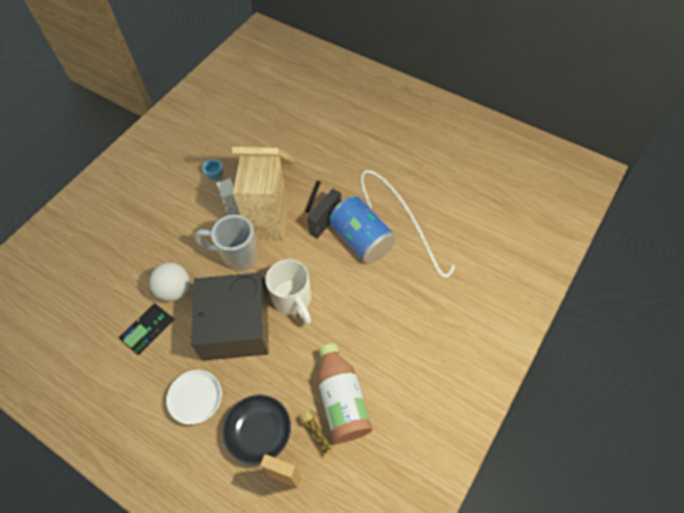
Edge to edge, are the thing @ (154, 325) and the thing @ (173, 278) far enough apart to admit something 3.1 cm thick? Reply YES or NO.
NO

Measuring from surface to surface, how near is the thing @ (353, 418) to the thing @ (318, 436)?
1.0 cm

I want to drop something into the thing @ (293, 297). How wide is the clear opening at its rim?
6.8 cm

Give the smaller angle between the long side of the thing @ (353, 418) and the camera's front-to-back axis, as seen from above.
13°

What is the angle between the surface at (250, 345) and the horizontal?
89°

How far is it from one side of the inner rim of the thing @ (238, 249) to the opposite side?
6.3 cm

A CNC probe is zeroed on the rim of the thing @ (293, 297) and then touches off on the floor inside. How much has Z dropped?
7.1 cm

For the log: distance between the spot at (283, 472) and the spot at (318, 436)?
11.2 cm

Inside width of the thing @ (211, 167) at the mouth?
3.1 cm

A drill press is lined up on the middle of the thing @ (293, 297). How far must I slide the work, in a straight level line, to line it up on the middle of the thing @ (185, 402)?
23.5 cm

